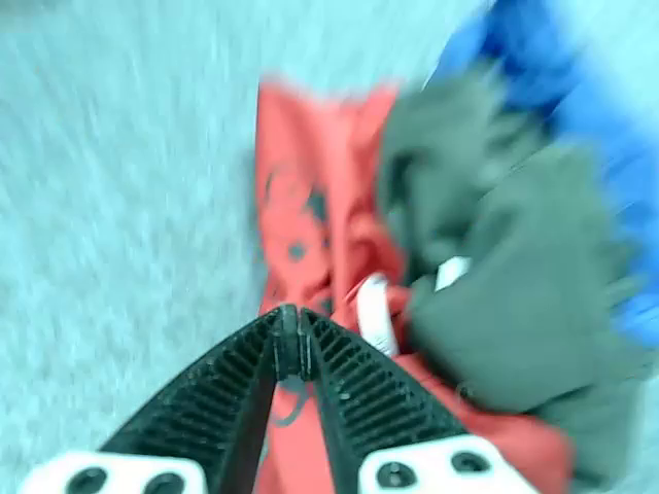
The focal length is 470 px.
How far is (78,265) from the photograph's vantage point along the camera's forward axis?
10.91 inches

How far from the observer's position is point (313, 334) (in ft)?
0.381

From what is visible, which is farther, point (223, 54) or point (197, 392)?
point (223, 54)

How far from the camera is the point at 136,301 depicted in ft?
0.894

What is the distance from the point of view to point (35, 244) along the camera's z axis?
0.916 feet

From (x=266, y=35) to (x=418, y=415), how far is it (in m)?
0.261

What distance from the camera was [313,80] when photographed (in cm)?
28.5

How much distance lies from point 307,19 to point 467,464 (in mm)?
277

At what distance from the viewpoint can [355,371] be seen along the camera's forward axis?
0.328 ft

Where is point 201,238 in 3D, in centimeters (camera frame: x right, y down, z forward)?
(-6.8, -0.2, 27.5)

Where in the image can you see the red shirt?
[299, 206]

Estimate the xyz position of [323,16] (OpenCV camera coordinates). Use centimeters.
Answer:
(0.4, -13.8, 29.0)

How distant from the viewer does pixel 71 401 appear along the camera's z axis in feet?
0.868

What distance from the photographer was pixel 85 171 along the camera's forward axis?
28.1 centimetres

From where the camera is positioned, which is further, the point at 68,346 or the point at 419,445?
the point at 68,346

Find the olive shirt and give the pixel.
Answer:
(514, 278)

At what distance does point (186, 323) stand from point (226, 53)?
16.5 centimetres

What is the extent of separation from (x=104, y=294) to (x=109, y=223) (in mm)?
42

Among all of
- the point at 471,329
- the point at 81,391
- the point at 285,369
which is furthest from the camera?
the point at 81,391
